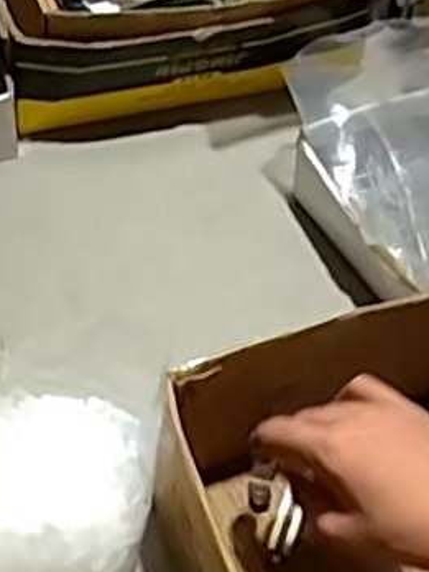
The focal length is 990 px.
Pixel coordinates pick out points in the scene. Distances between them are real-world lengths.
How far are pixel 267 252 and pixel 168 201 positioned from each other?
103 millimetres

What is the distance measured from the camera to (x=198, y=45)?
0.87 m

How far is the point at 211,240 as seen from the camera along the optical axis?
0.83 meters

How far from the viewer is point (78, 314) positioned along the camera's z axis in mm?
775

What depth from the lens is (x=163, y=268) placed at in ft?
2.65

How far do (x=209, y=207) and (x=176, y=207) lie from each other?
0.093ft

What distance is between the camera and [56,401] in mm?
610

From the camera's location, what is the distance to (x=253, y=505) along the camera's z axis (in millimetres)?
662

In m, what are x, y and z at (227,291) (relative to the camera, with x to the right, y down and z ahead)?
(0.009, 0.005, 0.789)

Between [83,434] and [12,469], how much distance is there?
0.162 feet

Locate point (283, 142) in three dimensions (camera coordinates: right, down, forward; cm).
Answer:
(6.0, -12.9, 90.1)

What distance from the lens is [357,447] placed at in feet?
1.74

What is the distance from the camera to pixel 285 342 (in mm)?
611

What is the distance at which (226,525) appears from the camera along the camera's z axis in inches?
25.25

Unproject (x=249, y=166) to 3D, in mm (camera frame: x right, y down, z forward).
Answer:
(29, -106, 891)
